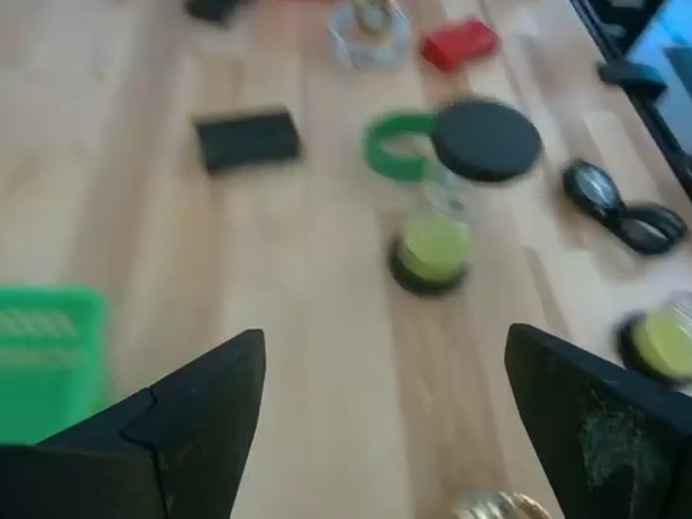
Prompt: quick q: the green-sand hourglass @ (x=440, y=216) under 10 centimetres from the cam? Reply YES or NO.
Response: NO

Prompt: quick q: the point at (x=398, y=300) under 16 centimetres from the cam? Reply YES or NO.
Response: NO

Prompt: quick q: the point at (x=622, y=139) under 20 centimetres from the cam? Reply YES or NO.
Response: NO

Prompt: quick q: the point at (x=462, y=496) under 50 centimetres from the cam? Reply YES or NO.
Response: YES

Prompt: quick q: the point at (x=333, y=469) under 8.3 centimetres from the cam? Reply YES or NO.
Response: NO

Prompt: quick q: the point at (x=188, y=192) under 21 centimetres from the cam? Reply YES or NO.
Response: NO

